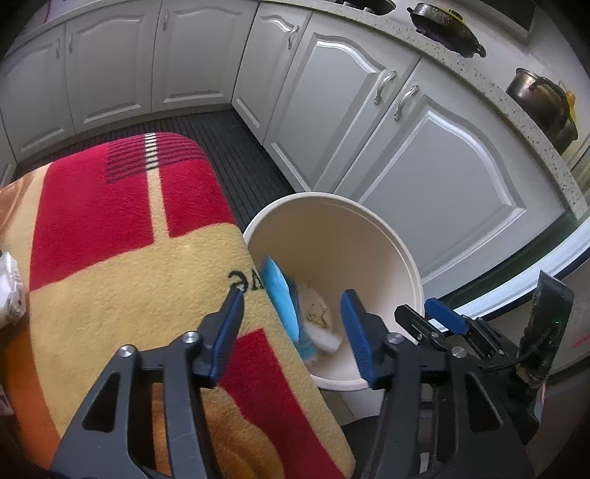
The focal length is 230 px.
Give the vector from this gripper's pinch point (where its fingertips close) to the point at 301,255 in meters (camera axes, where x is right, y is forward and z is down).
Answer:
(0.019, 0.293, -0.008)

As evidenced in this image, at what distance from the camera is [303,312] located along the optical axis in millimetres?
458

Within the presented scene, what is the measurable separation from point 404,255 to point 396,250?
0.02 metres

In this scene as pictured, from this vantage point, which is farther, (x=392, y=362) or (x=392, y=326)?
(x=392, y=326)

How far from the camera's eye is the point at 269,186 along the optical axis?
917 mm

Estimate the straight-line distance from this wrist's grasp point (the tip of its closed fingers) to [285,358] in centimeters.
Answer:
4.1

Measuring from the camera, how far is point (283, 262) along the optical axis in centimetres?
42.6

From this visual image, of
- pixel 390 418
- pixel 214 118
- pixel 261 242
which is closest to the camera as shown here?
pixel 390 418

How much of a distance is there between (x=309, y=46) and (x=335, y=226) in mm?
648

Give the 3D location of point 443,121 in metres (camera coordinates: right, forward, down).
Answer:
(0.323, 0.352, -0.255)

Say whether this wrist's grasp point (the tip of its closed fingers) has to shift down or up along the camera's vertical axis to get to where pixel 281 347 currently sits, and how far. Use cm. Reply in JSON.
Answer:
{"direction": "down", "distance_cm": 3.5}

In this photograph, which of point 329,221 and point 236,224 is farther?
point 329,221

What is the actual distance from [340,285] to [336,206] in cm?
19.2

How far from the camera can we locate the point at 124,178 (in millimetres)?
157

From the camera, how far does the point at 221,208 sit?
178 mm

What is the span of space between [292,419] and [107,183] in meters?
0.23

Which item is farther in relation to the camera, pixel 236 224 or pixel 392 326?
pixel 392 326

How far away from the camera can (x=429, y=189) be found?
1.446 ft

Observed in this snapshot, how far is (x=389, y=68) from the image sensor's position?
39.2 cm

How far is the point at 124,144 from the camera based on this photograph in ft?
0.58

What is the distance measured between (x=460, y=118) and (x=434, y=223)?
0.25m

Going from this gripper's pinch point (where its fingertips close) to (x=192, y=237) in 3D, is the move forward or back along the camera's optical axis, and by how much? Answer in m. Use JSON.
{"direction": "forward", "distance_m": 0.023}

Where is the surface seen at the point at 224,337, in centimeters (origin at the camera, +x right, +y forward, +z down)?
(-2.8, 8.4, 3.9)

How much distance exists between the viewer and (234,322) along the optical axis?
98mm

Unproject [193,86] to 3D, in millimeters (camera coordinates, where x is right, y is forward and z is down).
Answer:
(-515, 908, -812)

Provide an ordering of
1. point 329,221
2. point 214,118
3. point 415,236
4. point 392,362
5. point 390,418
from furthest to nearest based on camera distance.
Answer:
1. point 214,118
2. point 415,236
3. point 329,221
4. point 392,362
5. point 390,418

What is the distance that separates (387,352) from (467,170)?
1.526ft
